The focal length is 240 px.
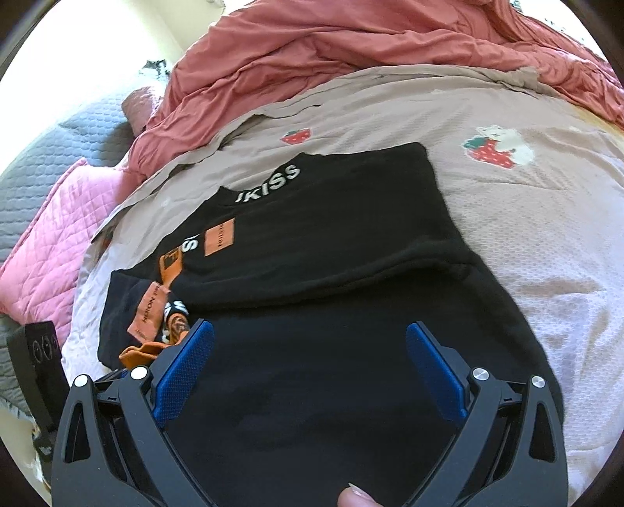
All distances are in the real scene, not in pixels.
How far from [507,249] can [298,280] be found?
171mm

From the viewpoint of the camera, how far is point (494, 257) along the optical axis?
14.1 centimetres

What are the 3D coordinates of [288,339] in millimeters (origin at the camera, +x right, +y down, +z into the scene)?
(-16, 59, 166)

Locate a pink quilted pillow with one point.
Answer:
(58, 234)

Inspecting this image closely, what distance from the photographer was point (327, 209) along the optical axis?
0.748 feet

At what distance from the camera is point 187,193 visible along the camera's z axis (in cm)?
40.4

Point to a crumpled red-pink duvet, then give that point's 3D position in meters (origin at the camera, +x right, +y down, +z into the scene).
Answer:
(351, 58), at (0.093, -0.445, 0.394)

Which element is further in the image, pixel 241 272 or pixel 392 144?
pixel 392 144

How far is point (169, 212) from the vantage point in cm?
39.1

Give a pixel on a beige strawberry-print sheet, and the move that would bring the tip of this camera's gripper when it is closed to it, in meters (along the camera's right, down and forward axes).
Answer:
(506, 194), offset (0.182, -0.094, 0.032)

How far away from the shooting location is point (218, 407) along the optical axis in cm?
14.4

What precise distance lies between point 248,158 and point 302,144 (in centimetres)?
10.7

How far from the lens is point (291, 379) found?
14.5 cm

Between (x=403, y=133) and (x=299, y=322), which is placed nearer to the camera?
(x=299, y=322)

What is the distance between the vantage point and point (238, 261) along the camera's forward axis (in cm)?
23.3

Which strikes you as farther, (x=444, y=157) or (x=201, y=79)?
(x=201, y=79)

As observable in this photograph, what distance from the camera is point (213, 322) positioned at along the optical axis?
198mm

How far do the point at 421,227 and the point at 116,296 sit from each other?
0.39m

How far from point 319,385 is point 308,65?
588 millimetres

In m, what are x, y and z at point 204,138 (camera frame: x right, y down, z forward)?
(-0.249, -0.279, 0.477)
